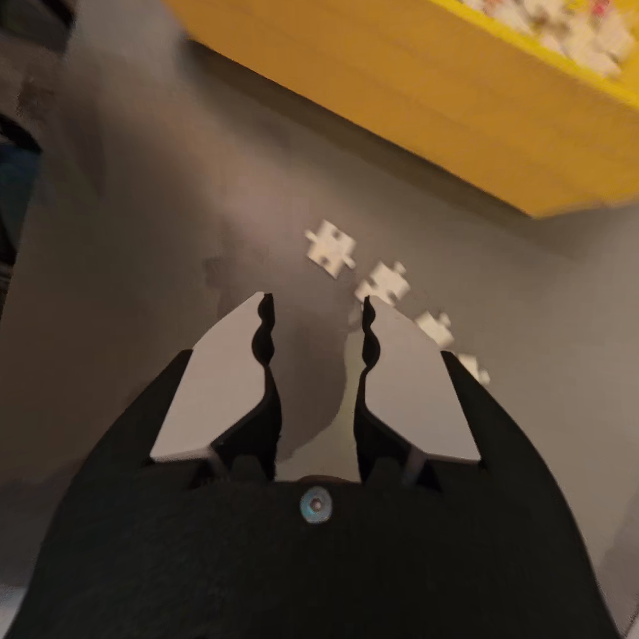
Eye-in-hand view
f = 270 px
distance from the spot at pixel (76,34) to the yellow bin at (415,104): 23 centimetres
distance from the spot at pixel (47,363) to the spot at pixel (347,518): 26 centimetres
distance from the spot at pixel (619,8) to the spot at pixel (163,21): 30 centimetres
distance from the spot at pixel (205,283) to the spot at pixel (174,284): 2 centimetres
depth at the yellow bin at (415,104): 14 centimetres
